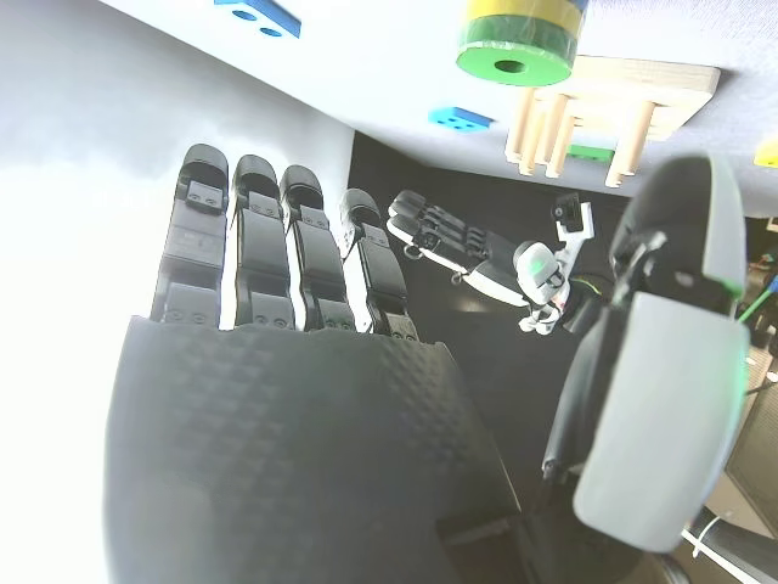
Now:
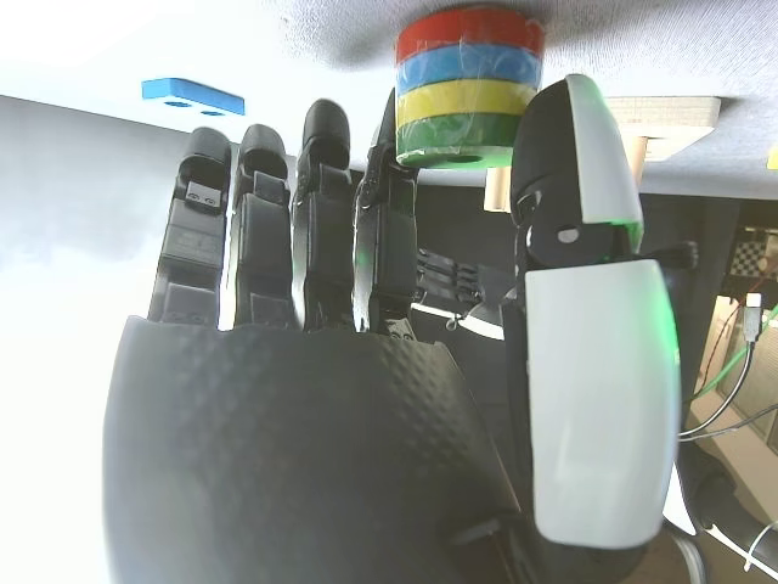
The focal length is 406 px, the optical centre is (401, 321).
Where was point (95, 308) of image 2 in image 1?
[117, 218]
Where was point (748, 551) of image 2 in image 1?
[698, 538]
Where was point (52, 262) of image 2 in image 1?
[85, 164]
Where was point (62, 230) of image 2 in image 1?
[98, 136]
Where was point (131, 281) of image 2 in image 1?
[154, 200]
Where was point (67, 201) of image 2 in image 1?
[107, 109]
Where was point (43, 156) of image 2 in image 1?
[92, 60]
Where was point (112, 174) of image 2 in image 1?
[151, 92]
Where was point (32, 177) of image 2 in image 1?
[79, 78]
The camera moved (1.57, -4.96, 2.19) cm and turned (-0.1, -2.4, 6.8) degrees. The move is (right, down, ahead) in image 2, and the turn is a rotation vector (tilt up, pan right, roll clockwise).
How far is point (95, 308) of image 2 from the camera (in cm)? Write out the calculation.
Match in image 1: (117, 218)
Lens distortion: small
With the camera's turn undone = (117, 218) rotated by (0.1, 2.4, -6.8) degrees = (132, 253)
Parallax in y = 253 - 308 = -55 px
Pixels from centre = 253 - 321 = -68 px
Depth = (focal length × move down - pixels from centre × move ahead) / parallax = (406 × (-4.96) - (-68) × 2.19) / (-55) = (-2013.76 - (-148.92)) / (-55) = -1864.84 / (-55) = 33.9 cm
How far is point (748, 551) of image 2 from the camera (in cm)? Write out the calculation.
Match in image 1: (698, 538)
Lens distortion: too large to triangulate
Estimated depth ≈ 48.3 cm
